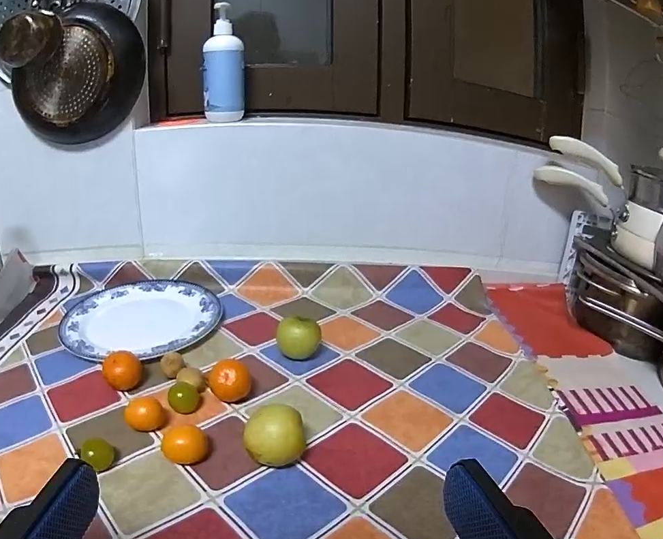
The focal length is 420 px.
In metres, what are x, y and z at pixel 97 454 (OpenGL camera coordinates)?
(-0.182, -0.142, -0.268)

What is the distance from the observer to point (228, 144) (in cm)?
57.4

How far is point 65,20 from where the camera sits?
0.43m

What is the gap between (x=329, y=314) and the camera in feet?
1.83

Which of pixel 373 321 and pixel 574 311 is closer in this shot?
pixel 373 321

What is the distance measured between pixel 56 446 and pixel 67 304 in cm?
31.4

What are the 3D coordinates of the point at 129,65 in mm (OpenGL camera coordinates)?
(-263, 295, -486)

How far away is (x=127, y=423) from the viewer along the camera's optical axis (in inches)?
12.91

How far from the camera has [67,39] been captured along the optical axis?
0.44 m

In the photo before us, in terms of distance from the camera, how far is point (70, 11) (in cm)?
43.0

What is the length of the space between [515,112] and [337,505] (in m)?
0.67

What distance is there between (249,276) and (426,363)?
286 mm

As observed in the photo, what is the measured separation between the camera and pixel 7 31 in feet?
1.23

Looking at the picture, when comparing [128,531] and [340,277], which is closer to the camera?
[128,531]

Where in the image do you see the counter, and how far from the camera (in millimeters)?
(286, 512), 263 millimeters

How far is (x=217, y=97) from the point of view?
1.817 feet

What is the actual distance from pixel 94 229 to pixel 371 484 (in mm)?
558

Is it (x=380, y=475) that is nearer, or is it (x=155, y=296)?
(x=380, y=475)

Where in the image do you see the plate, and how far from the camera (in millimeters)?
(141, 321), 503 millimeters
